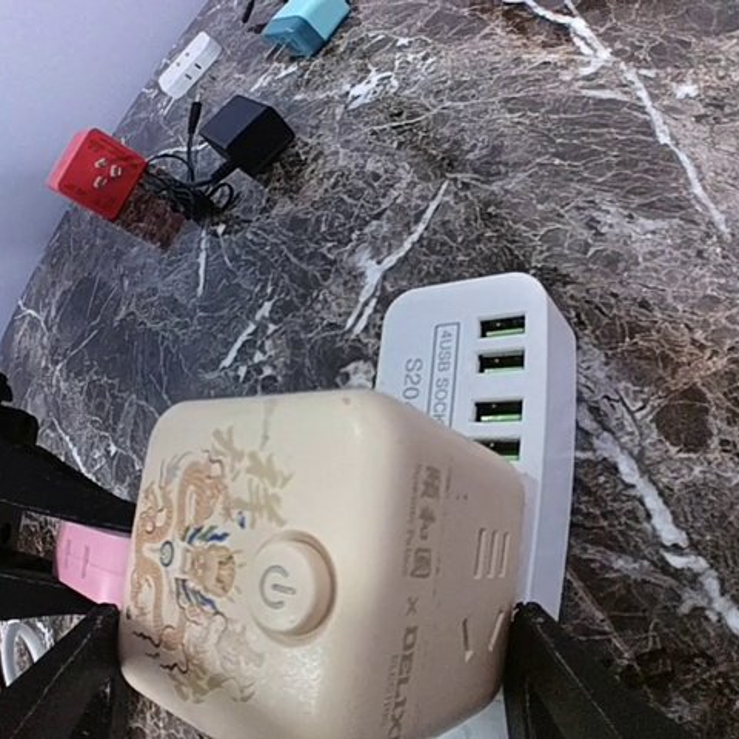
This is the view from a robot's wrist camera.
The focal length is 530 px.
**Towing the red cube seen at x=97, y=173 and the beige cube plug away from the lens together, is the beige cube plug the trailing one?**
Yes.

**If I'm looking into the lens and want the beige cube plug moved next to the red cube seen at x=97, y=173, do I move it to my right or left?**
Right.

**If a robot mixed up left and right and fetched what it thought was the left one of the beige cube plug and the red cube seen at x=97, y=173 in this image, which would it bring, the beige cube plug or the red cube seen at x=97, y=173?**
The beige cube plug.

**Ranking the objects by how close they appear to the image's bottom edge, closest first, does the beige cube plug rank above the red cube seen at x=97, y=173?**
Yes.

